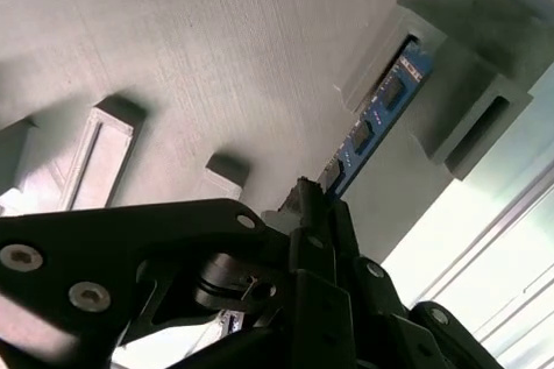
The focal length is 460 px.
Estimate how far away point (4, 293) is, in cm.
6.9
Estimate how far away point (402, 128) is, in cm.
17.9
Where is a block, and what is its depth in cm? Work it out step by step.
Location: (115, 119)
Edges: (78, 149), (125, 166)
Span in the image = sqrt((125 - 78)^2 + (166 - 149)^2) = 50 px
True span: about 1.9 cm
Depth = focal length * true span / span in the image = 460 * 1.9 / 50 = 17.5 cm
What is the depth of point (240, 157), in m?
0.190
